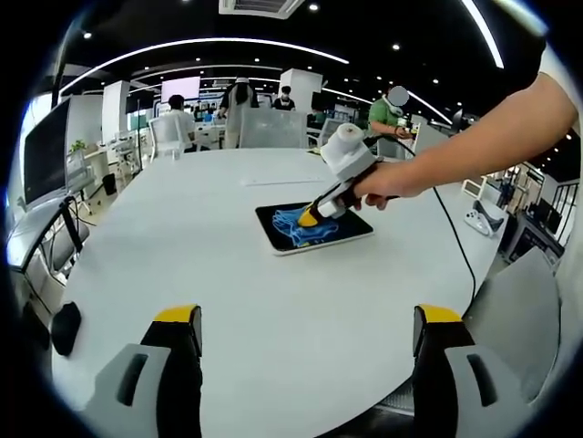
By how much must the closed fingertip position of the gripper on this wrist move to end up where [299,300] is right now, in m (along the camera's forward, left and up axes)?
(0.130, 0.001, -0.057)

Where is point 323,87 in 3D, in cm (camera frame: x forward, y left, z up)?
(529.0, -72.8, 454.2)

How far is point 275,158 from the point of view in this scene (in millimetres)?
926

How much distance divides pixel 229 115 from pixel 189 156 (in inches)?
62.80

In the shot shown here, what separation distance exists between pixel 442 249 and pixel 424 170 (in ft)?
1.023

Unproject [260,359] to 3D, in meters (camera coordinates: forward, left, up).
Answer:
(0.173, 0.046, -0.151)

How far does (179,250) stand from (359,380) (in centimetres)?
34.3

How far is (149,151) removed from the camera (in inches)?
100.21

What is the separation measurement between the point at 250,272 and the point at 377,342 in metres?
0.211

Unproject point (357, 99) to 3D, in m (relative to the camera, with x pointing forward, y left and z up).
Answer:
(5.485, -1.908, 4.229)

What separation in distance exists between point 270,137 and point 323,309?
3.950ft

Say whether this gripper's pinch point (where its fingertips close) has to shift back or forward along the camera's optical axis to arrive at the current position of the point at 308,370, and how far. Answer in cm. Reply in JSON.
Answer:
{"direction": "forward", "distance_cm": 4.3}

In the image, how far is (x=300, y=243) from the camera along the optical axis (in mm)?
357

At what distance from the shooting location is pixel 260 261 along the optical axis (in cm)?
31.1

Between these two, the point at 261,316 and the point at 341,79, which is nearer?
the point at 261,316

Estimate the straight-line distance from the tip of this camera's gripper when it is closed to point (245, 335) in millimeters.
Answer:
128

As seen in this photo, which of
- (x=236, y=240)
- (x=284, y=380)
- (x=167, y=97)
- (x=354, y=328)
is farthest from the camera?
(x=167, y=97)

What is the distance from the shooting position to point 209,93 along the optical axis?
4884 millimetres

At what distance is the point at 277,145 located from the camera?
1.230 meters

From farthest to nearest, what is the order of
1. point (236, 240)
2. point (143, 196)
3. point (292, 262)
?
point (143, 196) > point (236, 240) > point (292, 262)

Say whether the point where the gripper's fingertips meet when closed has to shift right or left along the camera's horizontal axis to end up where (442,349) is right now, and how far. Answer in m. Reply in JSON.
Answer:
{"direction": "right", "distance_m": 0.061}

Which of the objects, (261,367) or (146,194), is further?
(146,194)

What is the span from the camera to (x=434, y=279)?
310mm

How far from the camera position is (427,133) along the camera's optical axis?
104.0cm

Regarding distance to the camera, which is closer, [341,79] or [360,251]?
[360,251]

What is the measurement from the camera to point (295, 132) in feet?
4.124

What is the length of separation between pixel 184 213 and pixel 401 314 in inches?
19.22
